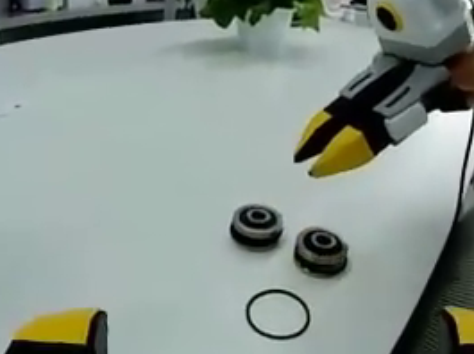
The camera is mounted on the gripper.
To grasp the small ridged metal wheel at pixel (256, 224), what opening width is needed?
Roughly 4.0 cm
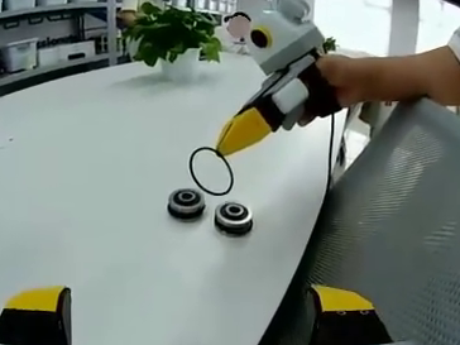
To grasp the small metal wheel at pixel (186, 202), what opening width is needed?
Roughly 4.2 cm
